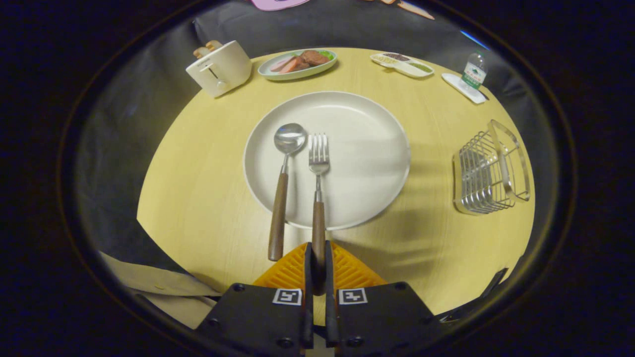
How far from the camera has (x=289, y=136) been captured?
0.212 meters

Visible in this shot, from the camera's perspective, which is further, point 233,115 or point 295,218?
point 233,115

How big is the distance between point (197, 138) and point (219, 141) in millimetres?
103

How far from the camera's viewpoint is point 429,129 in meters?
0.207

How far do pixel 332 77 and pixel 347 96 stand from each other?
0.130 metres

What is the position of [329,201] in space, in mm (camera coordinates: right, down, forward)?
(10, 22, 190)

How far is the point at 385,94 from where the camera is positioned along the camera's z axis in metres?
0.242

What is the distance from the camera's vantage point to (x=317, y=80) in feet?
0.916

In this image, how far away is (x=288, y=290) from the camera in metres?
0.065

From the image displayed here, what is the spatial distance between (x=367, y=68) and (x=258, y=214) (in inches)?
16.72

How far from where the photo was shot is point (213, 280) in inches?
7.42

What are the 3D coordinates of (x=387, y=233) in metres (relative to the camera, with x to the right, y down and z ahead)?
(0.077, 0.065, 0.172)

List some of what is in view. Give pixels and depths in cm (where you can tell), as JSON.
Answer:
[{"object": "large white plate", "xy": [367, 148], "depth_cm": 20.3}, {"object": "white toaster", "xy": [219, 68]}, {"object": "wire cutlery holder", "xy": [488, 171]}, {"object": "beige sleeve", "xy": [158, 290]}, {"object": "spoon", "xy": [286, 163], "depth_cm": 19.6}, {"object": "divided snack tray", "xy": [402, 63]}]

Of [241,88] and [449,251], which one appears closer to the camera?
[449,251]

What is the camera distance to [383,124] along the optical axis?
20.2 centimetres

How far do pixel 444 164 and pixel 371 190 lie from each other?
0.418ft

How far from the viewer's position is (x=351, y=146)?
20.9 cm

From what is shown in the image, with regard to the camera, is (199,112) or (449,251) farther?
(199,112)
